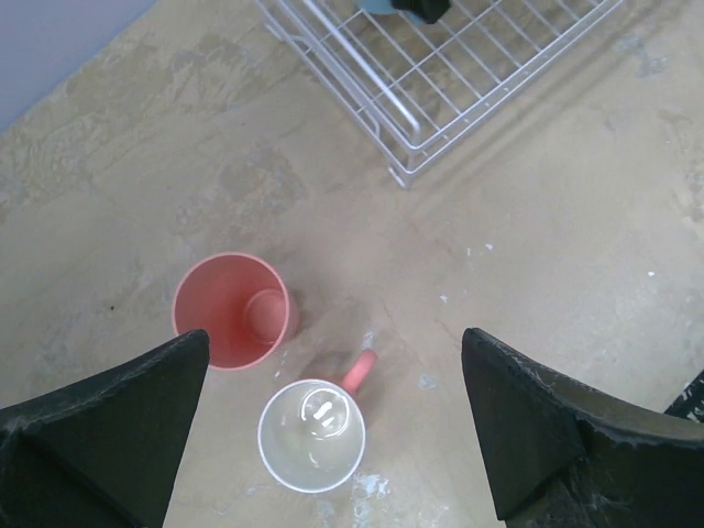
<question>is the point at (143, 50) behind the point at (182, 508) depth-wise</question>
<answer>yes</answer>
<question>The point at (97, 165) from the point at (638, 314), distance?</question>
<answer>approximately 59.5cm</answer>
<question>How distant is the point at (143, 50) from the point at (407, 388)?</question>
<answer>approximately 48.0cm</answer>
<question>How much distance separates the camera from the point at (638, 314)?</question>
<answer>approximately 42.6cm</answer>
